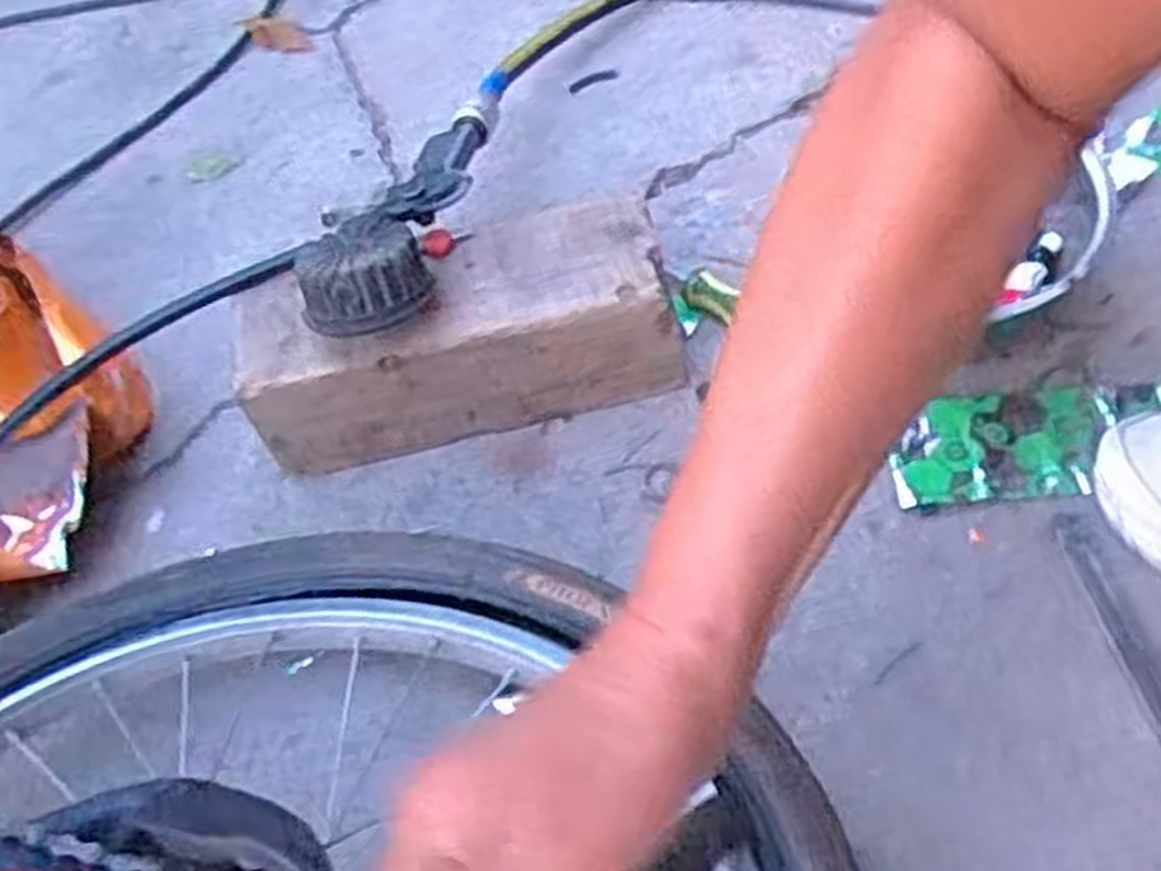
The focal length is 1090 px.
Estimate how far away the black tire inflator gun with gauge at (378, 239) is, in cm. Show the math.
Edges: (294, 276), (492, 125)
Actual span: about 14.9 cm
Span in pixels = sqrt((492 - 294)^2 + (276 - 125)^2) = 249 px
Depth = focal length * actual span / span in pixels = 1090 * 14.9 / 249 = 65.2 cm
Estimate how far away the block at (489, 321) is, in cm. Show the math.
Edges: (237, 387), (661, 286)
Actual span: about 26.2 cm
Span in pixels = sqrt((661 - 237)^2 + (387 - 286)^2) = 436 px
Depth = focal length * actual span / span in pixels = 1090 * 26.2 / 436 = 65.5 cm
